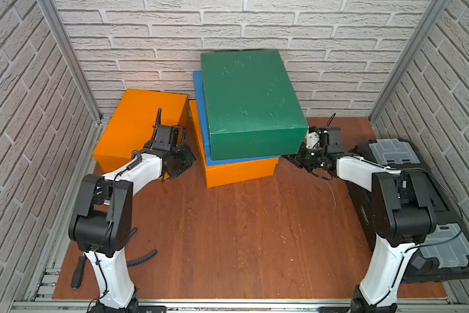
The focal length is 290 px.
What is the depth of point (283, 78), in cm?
84.8
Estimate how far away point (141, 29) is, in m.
0.978
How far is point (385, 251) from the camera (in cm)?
57.5
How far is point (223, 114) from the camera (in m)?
0.742
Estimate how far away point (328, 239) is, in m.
0.905
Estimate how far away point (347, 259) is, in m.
0.865
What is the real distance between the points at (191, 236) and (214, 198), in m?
0.148
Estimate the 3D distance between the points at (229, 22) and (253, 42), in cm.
11.4
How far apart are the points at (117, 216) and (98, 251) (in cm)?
9.1
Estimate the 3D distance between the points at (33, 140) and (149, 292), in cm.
55.0
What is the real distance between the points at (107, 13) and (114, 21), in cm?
3.1
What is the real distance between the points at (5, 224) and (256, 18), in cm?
93.3
